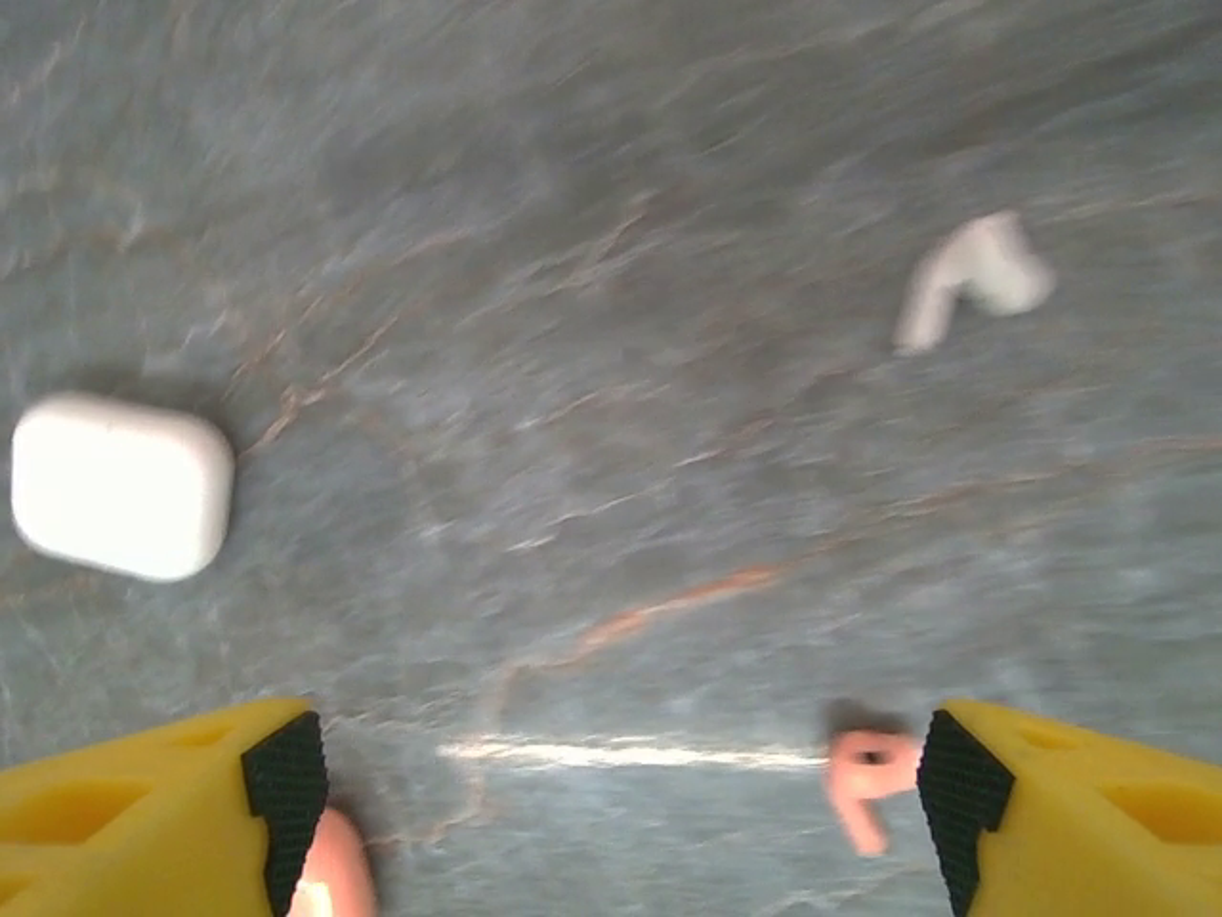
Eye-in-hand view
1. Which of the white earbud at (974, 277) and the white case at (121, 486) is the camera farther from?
The white case.
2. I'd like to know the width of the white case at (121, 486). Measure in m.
0.057 metres.
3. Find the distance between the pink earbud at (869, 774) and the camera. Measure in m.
0.172 metres.
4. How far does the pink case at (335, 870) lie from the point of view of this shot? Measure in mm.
195 millimetres.
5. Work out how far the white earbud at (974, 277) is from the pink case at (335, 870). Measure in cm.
21.5 centimetres.
